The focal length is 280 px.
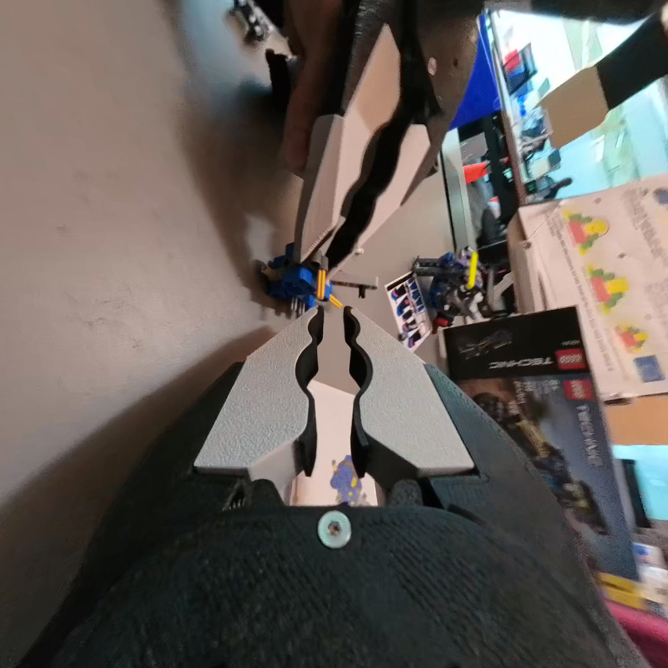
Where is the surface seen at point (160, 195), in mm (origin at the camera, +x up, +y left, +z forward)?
(64, 80, 130)

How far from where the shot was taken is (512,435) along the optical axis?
31.4 cm

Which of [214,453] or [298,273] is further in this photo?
[298,273]

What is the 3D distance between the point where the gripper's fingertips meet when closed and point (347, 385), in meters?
0.079

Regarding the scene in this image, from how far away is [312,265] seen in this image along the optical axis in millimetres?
150

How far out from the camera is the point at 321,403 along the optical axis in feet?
0.601

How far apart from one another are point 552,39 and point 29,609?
20.716 ft

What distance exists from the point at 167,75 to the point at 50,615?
22.3cm

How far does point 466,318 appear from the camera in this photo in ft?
1.580

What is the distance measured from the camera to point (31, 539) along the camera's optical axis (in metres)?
0.085

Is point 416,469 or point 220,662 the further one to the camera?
point 416,469

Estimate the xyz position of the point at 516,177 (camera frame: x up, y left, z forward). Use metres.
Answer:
(0.855, -1.000, 1.533)

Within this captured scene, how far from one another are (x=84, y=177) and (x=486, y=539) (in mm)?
168

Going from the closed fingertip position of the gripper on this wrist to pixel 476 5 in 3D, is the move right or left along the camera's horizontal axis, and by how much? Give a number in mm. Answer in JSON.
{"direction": "right", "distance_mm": 72}

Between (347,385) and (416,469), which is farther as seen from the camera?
(347,385)

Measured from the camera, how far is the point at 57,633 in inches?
1.64

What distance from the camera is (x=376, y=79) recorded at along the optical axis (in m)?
0.122

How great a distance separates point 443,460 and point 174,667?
2.20 inches

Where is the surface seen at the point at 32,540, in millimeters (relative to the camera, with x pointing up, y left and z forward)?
(-63, 92, 85)

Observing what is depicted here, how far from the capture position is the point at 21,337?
3.55 inches

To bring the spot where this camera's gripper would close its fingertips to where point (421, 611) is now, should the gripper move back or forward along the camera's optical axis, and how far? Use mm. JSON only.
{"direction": "back", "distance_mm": 112}

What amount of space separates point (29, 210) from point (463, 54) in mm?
212

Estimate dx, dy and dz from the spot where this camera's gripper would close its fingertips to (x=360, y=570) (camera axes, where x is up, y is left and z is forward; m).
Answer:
(-0.052, -0.004, -0.108)

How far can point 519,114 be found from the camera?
3763 mm

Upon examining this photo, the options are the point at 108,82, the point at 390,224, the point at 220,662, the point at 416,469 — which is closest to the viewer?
the point at 220,662

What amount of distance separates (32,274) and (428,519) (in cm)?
13.7

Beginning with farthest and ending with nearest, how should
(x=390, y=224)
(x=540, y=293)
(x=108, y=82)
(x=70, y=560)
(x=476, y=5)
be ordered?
(x=540, y=293)
(x=390, y=224)
(x=476, y=5)
(x=108, y=82)
(x=70, y=560)
